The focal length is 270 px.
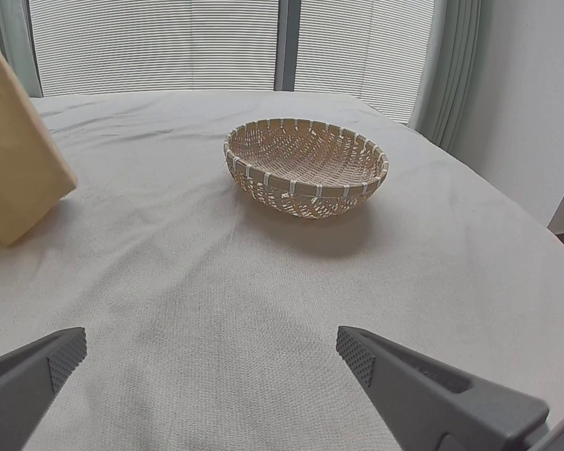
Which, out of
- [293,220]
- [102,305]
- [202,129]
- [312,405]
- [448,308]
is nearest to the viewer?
[312,405]

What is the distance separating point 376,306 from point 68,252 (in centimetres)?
38.3

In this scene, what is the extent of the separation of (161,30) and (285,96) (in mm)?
731

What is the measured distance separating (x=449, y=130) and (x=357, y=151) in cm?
137.7

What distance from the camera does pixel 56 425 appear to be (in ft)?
0.459

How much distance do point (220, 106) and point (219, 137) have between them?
0.336 metres

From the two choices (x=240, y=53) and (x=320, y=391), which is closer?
(x=320, y=391)

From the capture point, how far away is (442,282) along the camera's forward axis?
347mm

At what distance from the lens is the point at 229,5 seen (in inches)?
42.71

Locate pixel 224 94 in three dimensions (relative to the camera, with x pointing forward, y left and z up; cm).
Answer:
(109.3, 23.7, 57.8)

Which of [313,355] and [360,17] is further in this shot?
[360,17]

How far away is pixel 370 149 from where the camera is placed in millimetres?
484

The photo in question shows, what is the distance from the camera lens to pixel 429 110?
4.686 feet

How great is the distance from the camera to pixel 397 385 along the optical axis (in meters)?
0.074

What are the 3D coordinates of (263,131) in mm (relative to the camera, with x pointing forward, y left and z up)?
(529, 33, 190)

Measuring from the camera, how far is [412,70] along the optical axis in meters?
1.393

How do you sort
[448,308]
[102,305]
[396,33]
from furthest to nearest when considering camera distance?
[396,33], [448,308], [102,305]

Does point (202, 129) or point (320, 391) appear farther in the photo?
point (202, 129)

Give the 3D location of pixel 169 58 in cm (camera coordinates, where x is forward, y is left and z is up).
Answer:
(115.8, 54.8, 86.8)

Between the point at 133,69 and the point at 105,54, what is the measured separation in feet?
0.594

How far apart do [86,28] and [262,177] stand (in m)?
1.456

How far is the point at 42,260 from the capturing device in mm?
261

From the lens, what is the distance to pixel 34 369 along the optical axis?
50mm
